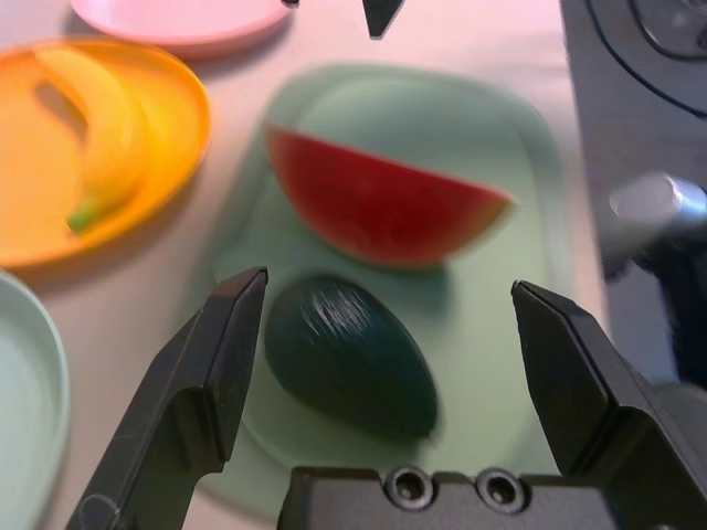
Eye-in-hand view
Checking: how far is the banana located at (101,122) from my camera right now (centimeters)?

Approximately 26.1 centimeters.

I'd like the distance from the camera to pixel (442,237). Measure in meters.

I'd estimate 0.204 meters.

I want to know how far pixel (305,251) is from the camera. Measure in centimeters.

24.9 centimeters, roughly.

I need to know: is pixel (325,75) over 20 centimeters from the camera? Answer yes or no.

Yes.

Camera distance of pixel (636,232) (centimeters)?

It's 43.6 centimeters away.

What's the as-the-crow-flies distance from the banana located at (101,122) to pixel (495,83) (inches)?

Roughly 11.0 inches in a straight line.

